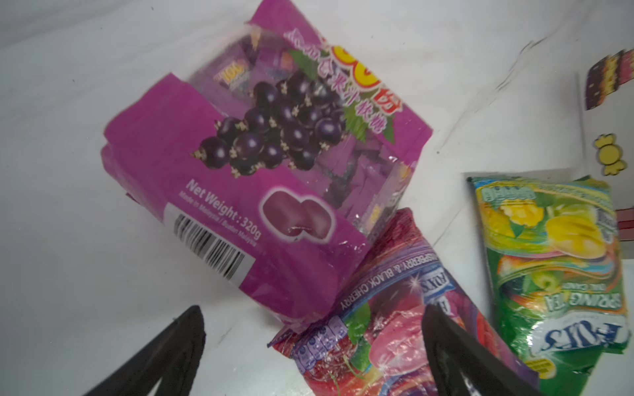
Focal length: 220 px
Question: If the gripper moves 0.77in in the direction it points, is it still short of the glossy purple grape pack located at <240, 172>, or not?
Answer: yep

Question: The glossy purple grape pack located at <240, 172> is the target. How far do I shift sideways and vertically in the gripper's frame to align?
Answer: 1.4in left / 1.9in up

